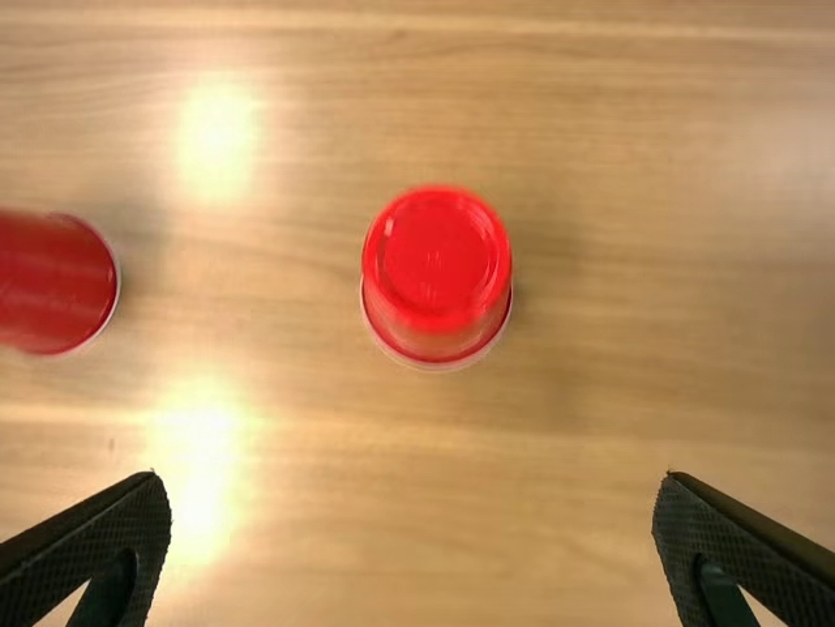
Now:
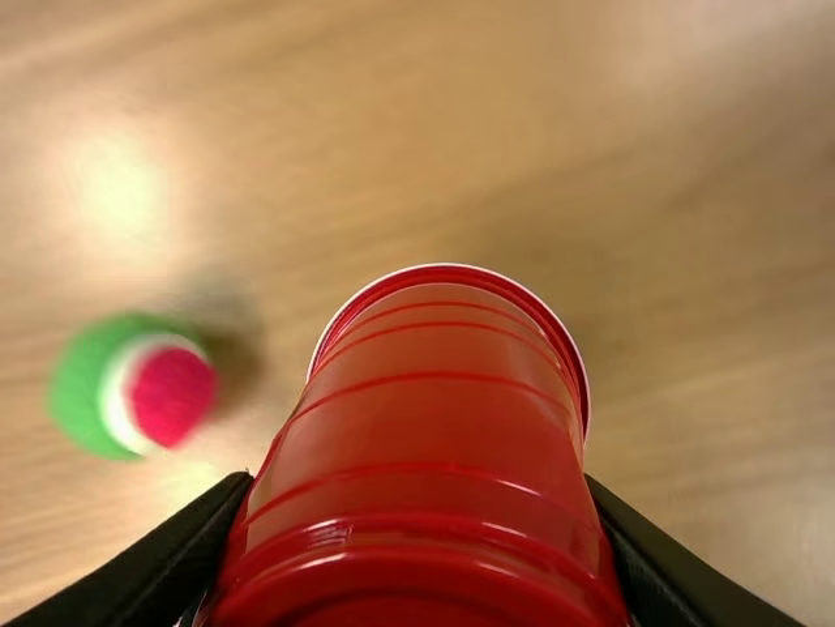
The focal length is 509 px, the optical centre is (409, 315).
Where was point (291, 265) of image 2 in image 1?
[542, 253]
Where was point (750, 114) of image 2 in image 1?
out of view
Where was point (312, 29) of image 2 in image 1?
[620, 85]
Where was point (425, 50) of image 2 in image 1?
[700, 133]
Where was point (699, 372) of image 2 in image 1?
[823, 449]
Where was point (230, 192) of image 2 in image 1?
[514, 180]
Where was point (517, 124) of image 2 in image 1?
[749, 214]
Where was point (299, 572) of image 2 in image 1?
moved
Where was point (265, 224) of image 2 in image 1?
[533, 214]
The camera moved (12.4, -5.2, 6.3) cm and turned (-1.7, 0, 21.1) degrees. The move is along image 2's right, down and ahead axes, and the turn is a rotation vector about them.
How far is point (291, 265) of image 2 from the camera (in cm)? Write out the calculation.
In image 1: (542, 253)
Lens distortion: small
With the camera's turn undone = (542, 253) rotated by (1.7, 0, -21.1) degrees = (509, 194)
Parallax in x = 509 - 291 = 218 px
Pixels from centre = 509 - 409 = 100 px
Depth = (focal length * move right - pixels from centre * move ahead) / parallax = (509 * 12.4 - 100 * 6.3) / 218 = (6311.6 - 630) / 218 = 5681.6 / 218 = 26.1 cm
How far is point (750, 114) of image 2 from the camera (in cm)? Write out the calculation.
In image 1: out of view, so can't triangulate
Depth by eye: about 24.8 cm
